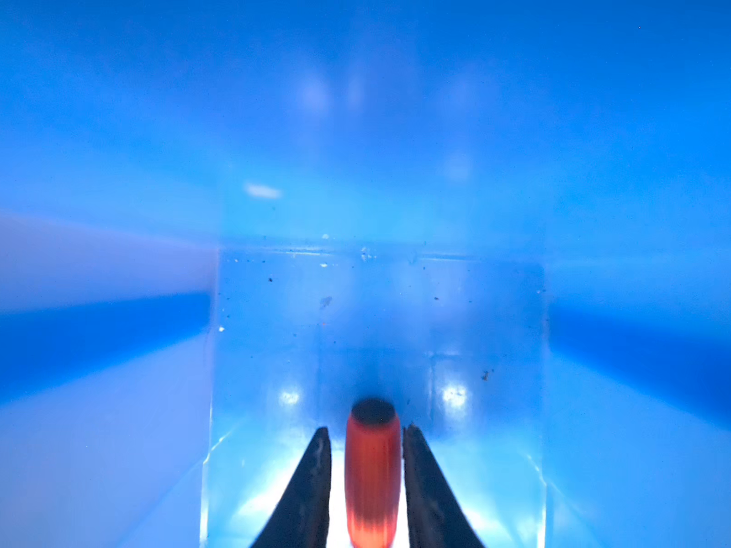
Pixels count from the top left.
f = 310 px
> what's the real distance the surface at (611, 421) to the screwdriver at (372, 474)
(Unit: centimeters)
about 7.0 centimeters
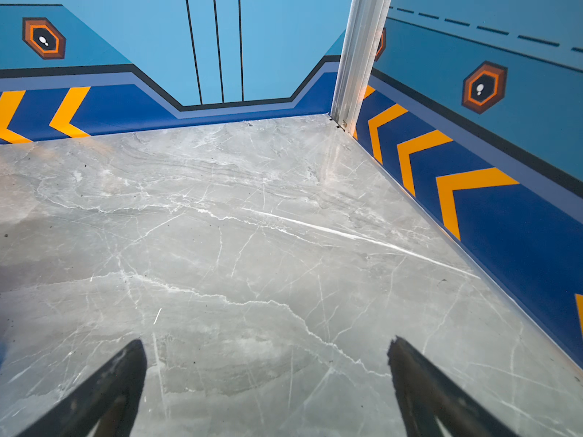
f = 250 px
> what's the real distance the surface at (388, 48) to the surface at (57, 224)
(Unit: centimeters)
about 48.2 centimeters
